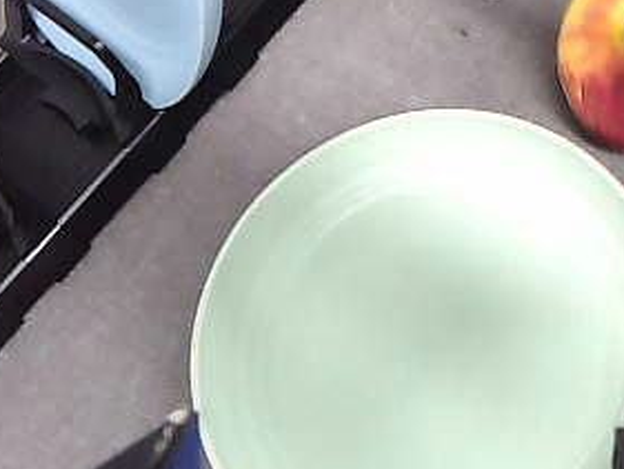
what depth is the spot at x=423, y=263 at
A: 104 mm
B: 444 mm
C: 273 mm
D: 168 mm
Answer: B
what depth is the spot at x=94, y=352 at
A: 271 mm
B: 485 mm
Answer: B
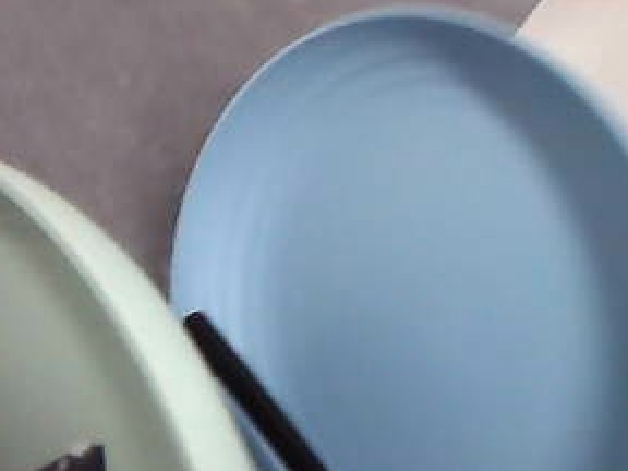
what depth is the spot at x=1, y=339 at
A: 245 mm
B: 495 mm
C: 998 mm
D: 2014 mm
Answer: A
what depth is the spot at x=286, y=223 at
A: 366 mm
B: 657 mm
Answer: A
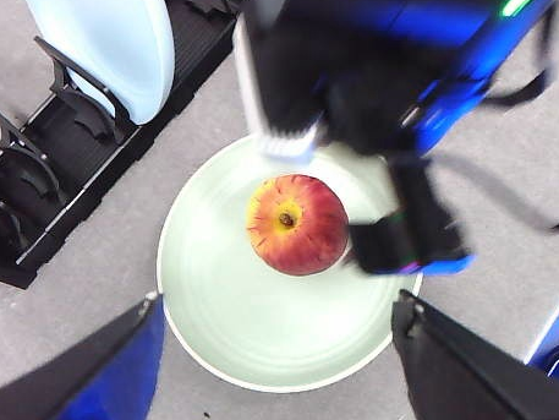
what depth is the spot at x=543, y=212 at
A: 259 mm
B: 169 mm
C: 111 mm
D: 395 mm
Answer: D
what depth is the spot at x=137, y=334 at
A: 110 mm
B: 63 mm
Answer: A
